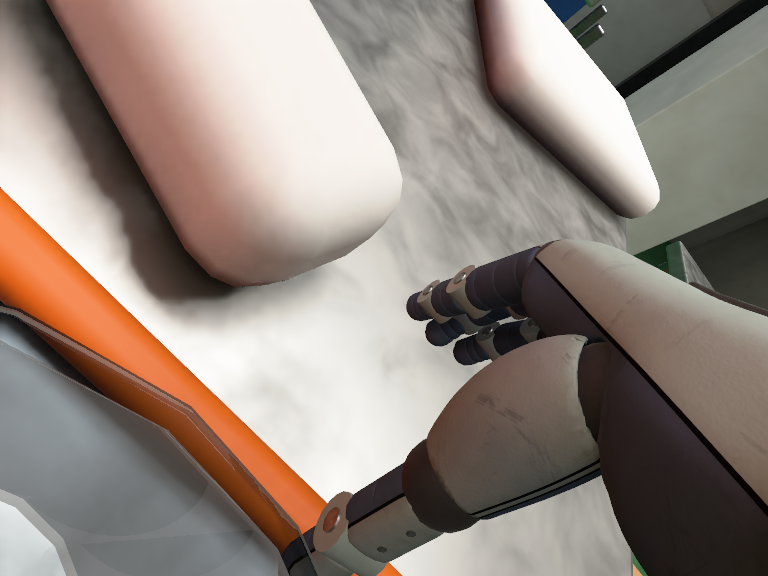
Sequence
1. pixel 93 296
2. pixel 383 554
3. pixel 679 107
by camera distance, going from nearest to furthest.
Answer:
pixel 383 554
pixel 93 296
pixel 679 107

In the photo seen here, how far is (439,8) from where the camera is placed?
0.548 metres

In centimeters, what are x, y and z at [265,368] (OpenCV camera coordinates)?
(-5.4, 3.7, 20.8)

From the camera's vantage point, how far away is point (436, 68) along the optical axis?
471 mm

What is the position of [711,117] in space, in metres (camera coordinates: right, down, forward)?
(2.045, -1.065, 2.848)

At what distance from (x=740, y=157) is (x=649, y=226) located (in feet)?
2.221

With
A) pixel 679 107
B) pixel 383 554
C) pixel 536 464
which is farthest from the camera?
pixel 679 107

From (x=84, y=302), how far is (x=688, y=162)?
3.689m

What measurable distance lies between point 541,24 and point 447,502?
24.58 inches

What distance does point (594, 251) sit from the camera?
100 millimetres

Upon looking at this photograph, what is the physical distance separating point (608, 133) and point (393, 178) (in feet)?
1.629

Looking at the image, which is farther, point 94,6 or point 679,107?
point 679,107

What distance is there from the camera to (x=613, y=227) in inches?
26.63

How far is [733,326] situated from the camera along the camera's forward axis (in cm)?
6.3

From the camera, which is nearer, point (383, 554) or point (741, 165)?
point (383, 554)

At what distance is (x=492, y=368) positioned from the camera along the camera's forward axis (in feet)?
0.279

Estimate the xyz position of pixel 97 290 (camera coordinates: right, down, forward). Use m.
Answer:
(-0.097, 0.001, 0.154)

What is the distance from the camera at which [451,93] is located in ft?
1.548

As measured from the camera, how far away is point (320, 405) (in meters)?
0.220

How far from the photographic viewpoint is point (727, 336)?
0.201ft

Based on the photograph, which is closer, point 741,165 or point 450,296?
point 450,296

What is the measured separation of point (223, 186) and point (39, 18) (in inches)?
5.32

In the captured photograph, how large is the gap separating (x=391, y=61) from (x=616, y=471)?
1.363 feet
